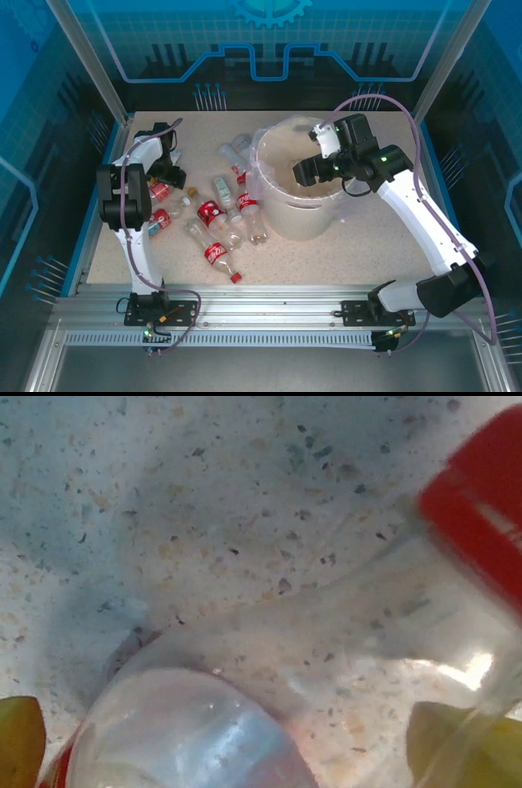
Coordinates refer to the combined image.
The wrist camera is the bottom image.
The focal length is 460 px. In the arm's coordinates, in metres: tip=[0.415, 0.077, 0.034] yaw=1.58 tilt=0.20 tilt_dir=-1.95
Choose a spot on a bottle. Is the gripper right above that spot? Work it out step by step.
Bottle: at (184, 770)
Where the gripper would land: (242, 661)
Offset right in the image ≈ -0.010 m
Offset up in the image ≈ -0.019 m
Image right, in the arm's axes = (cos(yaw), sin(yaw)) = (cos(1.58), sin(1.58)) = (-0.009, 1.000)
Image up, in the arm's axes = (-sin(yaw), cos(yaw)) = (-1.000, -0.009)
Move = offset right × image right + offset up × image up = -0.010 × (-0.009, 1.000) + (-0.019) × (-1.000, -0.009) = (0.019, -0.010) m
Goal = tip + move = (0.415, 0.077) + (0.019, -0.010) = (0.434, 0.067) m
Distance to move = √(0.019² + (-0.010)²) = 0.021 m
Lined up (within 0.02 m)? 0.021 ≥ 0.02, so no
